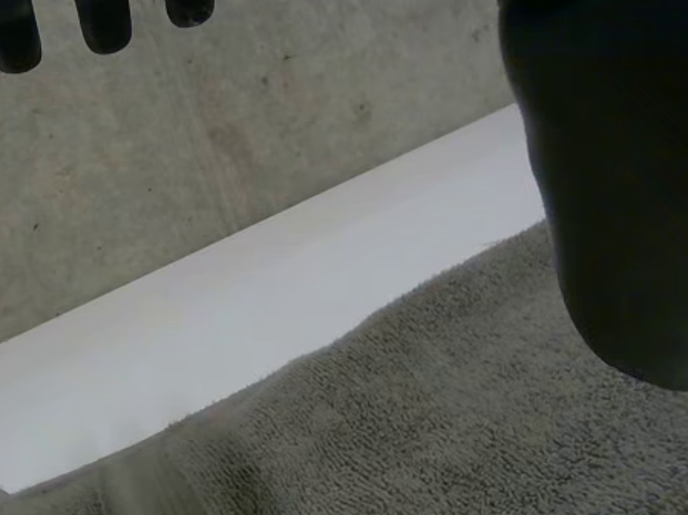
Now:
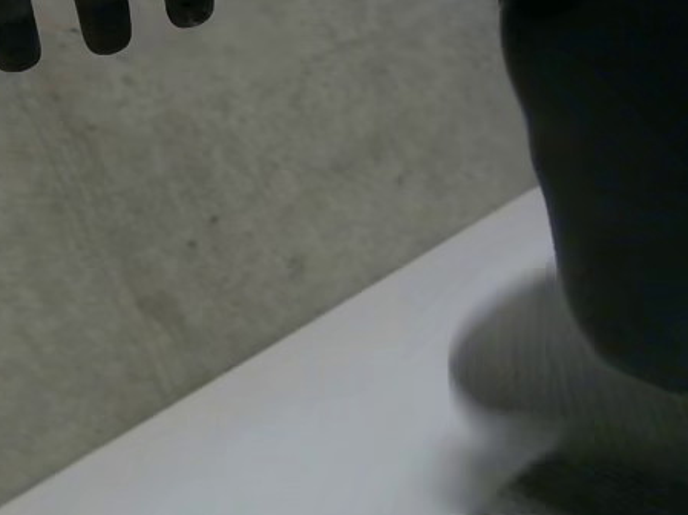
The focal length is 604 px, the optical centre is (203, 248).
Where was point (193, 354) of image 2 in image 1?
[257, 189]
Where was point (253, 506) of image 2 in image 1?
[326, 293]
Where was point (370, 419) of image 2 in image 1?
[438, 231]
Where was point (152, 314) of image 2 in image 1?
[221, 146]
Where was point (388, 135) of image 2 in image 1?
out of view
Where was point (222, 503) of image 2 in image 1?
[295, 293]
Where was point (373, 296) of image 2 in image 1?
[436, 148]
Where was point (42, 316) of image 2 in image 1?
[118, 136]
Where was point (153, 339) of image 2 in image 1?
[221, 170]
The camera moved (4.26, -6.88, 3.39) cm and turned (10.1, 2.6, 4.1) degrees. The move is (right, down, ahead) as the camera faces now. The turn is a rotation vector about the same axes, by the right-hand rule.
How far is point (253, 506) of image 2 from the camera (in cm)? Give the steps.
Same point in image 1: (326, 293)
Lens distortion: small
With the camera's turn undone = (326, 293) rotated by (-10.1, -2.6, -4.1) degrees = (307, 393)
Shift in y = 393 - 506 = -113 px
Pixels from centre = 393 - 248 = 145 px
Depth = (focal length * move down - pixels from centre * move ahead) / shift = (604 * (-6.88) - 145 * 3.39) / (-113) = (-4155.52 - 491.55) / (-113) = -4647.07 / (-113) = 41.1 cm
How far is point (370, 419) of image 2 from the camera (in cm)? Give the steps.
Same point in image 1: (438, 231)
Lens distortion: small
With the camera's turn undone = (438, 231) rotated by (-10.1, -2.6, -4.1) degrees = (411, 322)
Shift in y = 322 - 419 = -97 px
Pixels from centre = 322 - 248 = 74 px
Depth = (focal length * move down - pixels from centre * move ahead) / shift = (604 * (-6.88) - 74 * 3.39) / (-97) = (-4155.52 - 250.86) / (-97) = -4406.38 / (-97) = 45.4 cm
